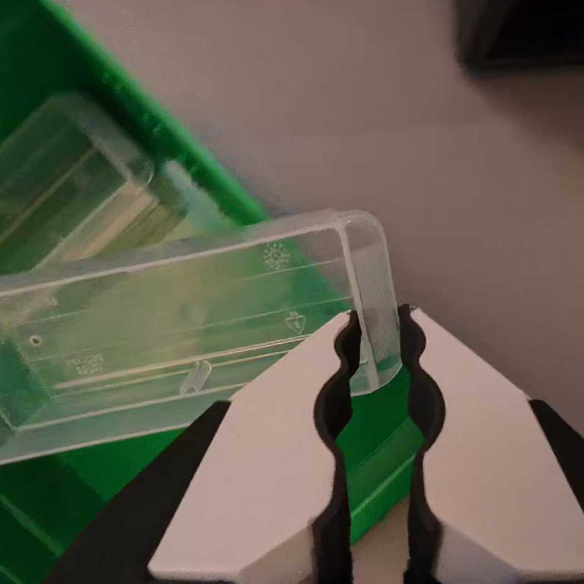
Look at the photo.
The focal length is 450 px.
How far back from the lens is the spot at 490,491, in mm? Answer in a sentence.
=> The estimated depth of the spot at 490,491 from the camera is 65 millimeters.
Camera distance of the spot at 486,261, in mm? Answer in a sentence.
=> The estimated depth of the spot at 486,261 from the camera is 281 millimeters.
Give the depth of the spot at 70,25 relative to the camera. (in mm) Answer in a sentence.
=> Looking through the camera, the spot at 70,25 is about 212 millimeters away.
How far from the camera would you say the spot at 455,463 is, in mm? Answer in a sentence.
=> Measured from the camera, the spot at 455,463 is 71 millimeters away.
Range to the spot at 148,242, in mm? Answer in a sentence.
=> In this image, the depth of the spot at 148,242 is roughly 309 millimeters.
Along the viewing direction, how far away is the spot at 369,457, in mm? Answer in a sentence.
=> In camera coordinates, the spot at 369,457 has a depth of 281 millimeters.
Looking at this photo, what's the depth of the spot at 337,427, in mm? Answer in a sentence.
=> The camera is separated from the spot at 337,427 by 103 millimeters.
